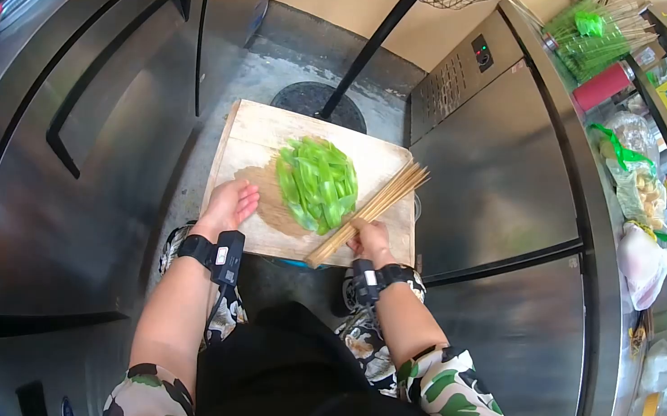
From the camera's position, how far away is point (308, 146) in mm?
598

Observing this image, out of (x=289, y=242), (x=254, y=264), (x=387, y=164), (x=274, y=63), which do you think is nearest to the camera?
(x=289, y=242)

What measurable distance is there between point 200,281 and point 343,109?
1010 millimetres

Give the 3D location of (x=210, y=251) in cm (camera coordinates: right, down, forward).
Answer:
(-15.9, 5.5, 32.9)

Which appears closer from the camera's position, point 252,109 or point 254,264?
point 252,109

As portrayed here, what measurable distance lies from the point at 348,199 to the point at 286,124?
225mm

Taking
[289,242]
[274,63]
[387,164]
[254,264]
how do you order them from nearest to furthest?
[289,242] → [387,164] → [254,264] → [274,63]

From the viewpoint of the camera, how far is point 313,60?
1.19 m

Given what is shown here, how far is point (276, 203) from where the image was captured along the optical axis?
1.823 ft

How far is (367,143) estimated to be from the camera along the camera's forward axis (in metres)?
0.70

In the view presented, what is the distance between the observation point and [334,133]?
0.68 metres

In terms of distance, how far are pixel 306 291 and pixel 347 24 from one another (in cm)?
107.2

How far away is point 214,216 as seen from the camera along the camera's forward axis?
36.9cm

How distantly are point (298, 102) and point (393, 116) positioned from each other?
0.55 m

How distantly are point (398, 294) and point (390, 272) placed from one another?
0.153 feet

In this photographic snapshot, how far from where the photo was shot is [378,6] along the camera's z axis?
87.2cm

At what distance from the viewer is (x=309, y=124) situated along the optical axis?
64.2 cm

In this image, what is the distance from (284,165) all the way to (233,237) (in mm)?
282

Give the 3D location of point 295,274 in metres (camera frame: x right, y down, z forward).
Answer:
(-0.126, 0.213, 0.873)

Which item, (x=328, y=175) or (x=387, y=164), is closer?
(x=328, y=175)

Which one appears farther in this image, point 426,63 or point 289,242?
point 426,63

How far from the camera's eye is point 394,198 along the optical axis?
2.073 feet

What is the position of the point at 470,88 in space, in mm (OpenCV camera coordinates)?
(482, -434, 839)
